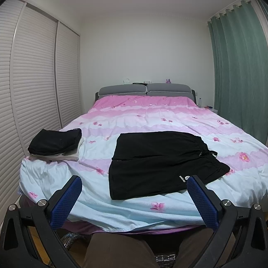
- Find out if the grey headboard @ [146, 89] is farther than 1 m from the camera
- Yes
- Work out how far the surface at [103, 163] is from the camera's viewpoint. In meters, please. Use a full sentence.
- The estimated depth of the surface at [103, 163] from the camera is 0.58 m.
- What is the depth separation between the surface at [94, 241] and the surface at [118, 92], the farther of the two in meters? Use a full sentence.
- Along the optical axis, the surface at [118, 92] is offset behind the surface at [94, 241] by 2.01 m.
